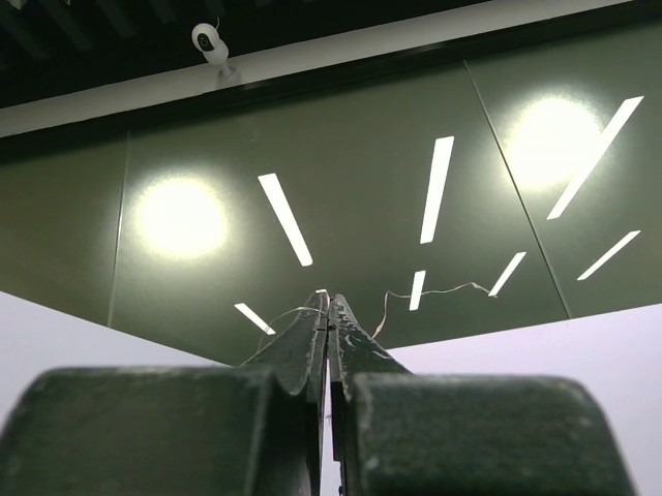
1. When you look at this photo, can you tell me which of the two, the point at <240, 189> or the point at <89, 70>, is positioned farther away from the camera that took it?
The point at <89, 70>.
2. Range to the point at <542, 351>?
About 827 mm.
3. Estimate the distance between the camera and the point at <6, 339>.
About 394 mm.
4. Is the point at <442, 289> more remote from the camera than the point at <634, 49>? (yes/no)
No.
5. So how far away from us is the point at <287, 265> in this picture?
About 1057 mm.
